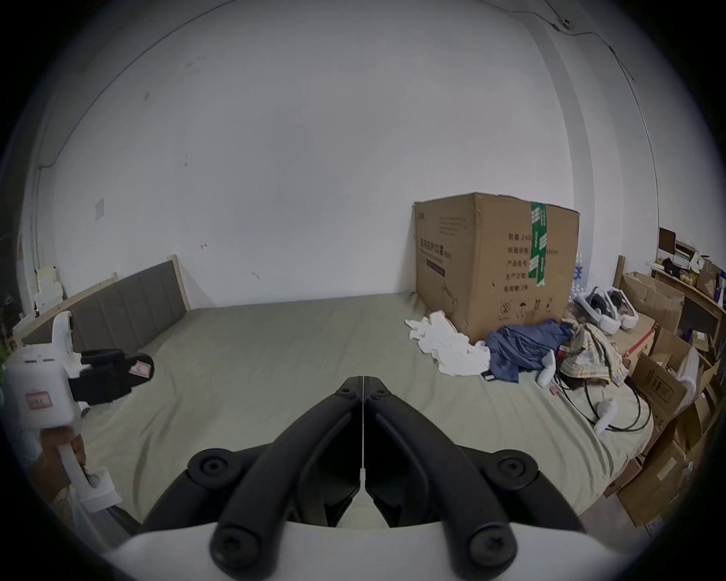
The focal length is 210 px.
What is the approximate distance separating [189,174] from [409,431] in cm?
157.9

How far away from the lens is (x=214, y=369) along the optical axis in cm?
59.7

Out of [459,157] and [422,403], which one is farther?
[459,157]

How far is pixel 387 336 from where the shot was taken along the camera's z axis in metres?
0.779

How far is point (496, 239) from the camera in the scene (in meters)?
0.538

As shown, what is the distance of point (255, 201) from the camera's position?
1.023 m

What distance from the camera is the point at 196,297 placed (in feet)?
3.837

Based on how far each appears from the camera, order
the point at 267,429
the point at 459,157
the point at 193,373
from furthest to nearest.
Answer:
the point at 459,157 → the point at 193,373 → the point at 267,429

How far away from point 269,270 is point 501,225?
113.6 cm

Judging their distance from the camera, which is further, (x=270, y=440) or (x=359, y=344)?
(x=359, y=344)

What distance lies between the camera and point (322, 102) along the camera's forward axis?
2.810 ft

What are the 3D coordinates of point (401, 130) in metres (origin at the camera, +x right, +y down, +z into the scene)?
(0.207, -0.865, 0.936)

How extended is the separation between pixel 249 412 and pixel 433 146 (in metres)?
1.401

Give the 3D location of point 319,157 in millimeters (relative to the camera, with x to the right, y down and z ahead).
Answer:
(-227, -696, 971)

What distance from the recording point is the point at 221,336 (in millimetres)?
822

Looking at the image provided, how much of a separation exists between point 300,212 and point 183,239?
32.56 inches

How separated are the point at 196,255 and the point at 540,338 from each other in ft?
5.825

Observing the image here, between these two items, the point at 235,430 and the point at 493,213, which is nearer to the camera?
the point at 235,430

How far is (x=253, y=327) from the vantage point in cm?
89.6

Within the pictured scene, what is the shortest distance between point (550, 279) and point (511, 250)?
24.5 cm

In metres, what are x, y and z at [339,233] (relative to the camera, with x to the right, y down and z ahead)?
(-0.125, -0.310, 1.115)

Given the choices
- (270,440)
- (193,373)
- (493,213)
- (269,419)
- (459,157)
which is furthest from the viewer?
(459,157)

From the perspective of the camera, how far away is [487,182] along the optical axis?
1048 millimetres
